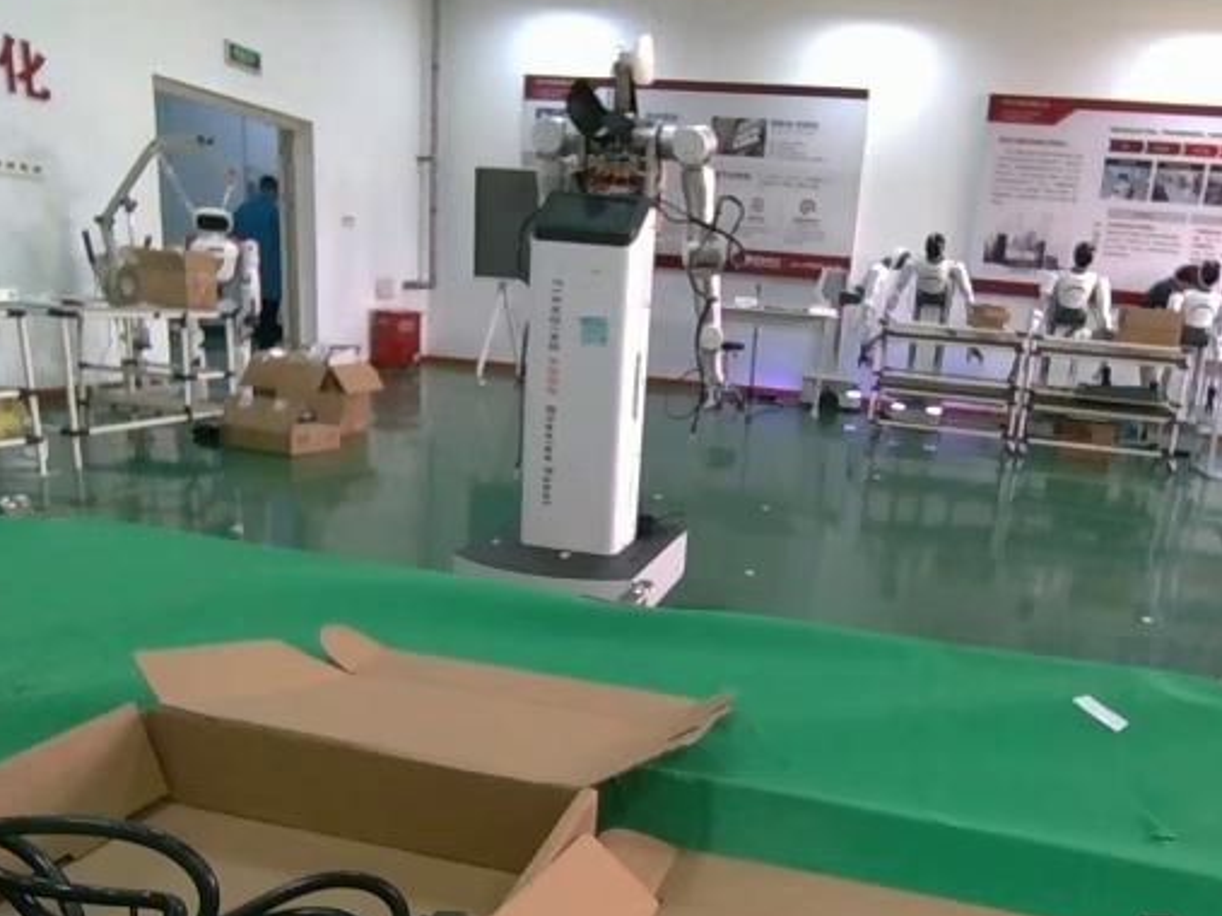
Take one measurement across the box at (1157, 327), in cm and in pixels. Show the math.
True size ≈ 35.3 cm
Edge pixels: (1118, 323), (1180, 330)
Apparent size = √((1180 - 1118)² + (330 - 323)²) = 62 px
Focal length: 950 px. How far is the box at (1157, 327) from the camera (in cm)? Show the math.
Distance = focal length × true size / apparent size = 950 × 35.3 / 62 = 540.9 cm
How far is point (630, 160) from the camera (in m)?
2.54
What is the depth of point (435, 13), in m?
6.72
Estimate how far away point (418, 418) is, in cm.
562.4
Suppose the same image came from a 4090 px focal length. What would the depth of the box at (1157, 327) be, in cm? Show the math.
Distance = focal length × true size / apparent size = 4090 × 35.3 / 62 = 2328.7 cm
